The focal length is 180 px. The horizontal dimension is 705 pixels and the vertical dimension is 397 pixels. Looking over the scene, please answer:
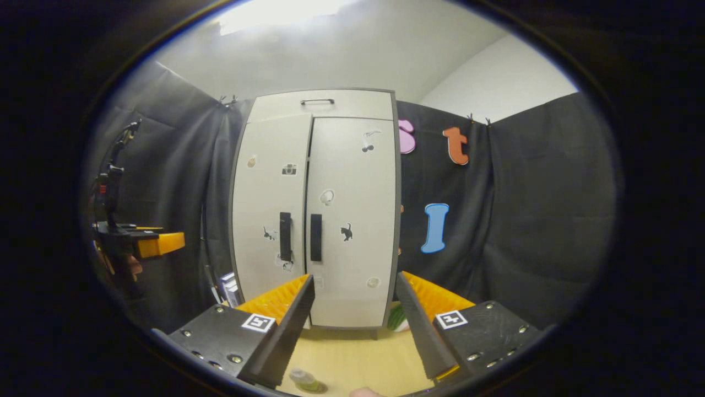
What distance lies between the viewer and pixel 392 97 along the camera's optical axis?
52.9 cm

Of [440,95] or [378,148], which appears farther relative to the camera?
[440,95]

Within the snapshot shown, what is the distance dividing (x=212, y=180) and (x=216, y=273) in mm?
508

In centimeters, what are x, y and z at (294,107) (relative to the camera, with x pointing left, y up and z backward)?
(20.2, 37.2, -50.2)

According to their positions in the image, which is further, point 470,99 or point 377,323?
point 470,99

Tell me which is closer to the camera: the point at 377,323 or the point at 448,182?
the point at 377,323

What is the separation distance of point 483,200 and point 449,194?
29.2cm

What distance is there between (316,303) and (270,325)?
49.6 cm

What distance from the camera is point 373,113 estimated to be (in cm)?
51.9

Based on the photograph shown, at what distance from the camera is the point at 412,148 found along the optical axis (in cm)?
86.3

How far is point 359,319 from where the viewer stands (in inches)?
18.49

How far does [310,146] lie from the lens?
48.1 centimetres

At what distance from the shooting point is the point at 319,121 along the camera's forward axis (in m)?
0.49

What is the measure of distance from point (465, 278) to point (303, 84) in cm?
279.6

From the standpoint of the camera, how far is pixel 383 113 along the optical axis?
0.52 metres

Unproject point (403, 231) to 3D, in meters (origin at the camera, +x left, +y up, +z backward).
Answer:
(-0.259, -0.170, -0.873)

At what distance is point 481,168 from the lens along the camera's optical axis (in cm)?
90.7

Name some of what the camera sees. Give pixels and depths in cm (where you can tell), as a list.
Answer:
- beige cabinet (330,182): 47.6 cm
- small bottle (304,380)
